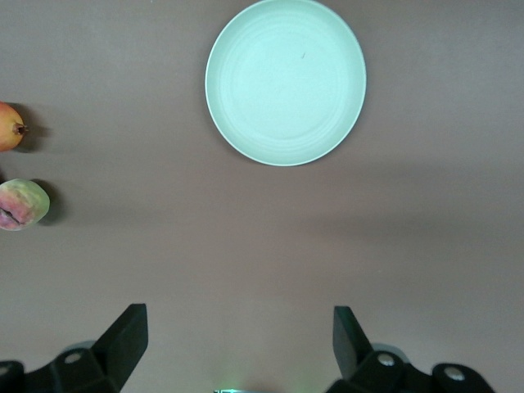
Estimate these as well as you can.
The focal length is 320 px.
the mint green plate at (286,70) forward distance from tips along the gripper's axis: 31.8 cm
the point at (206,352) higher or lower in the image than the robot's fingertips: lower
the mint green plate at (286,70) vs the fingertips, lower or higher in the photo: higher
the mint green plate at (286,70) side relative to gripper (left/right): right
